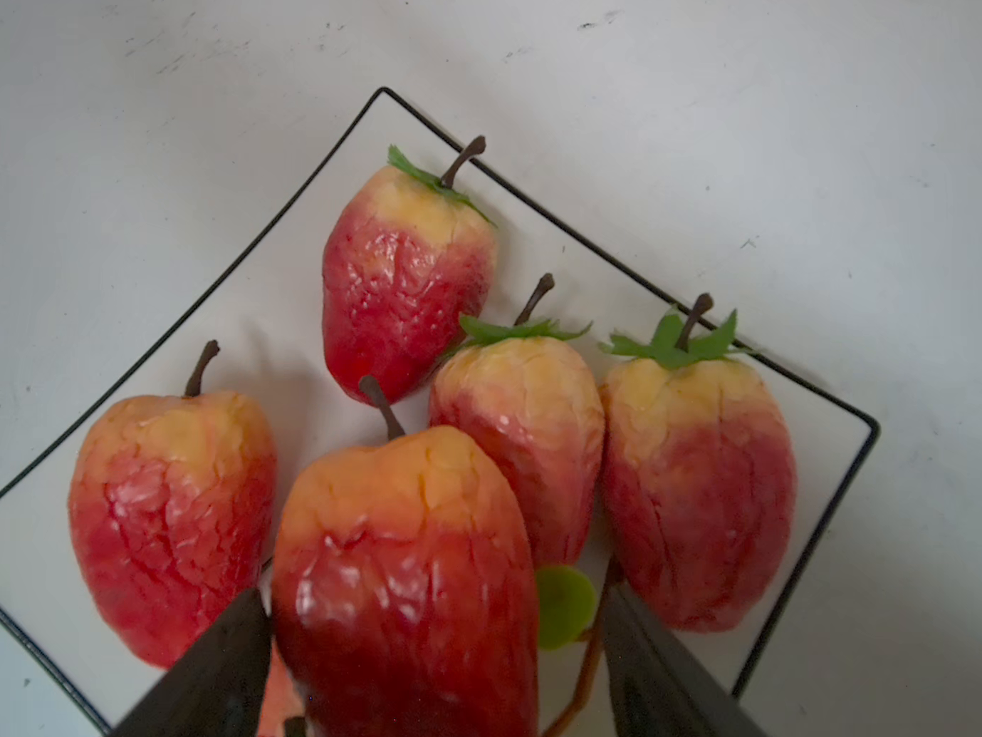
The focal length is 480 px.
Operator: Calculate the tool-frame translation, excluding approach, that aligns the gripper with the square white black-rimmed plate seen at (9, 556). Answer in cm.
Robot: The gripper should go 14.9 cm left and 5.2 cm down.
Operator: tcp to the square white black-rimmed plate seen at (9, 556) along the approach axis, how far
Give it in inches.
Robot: 2.3 in ahead.
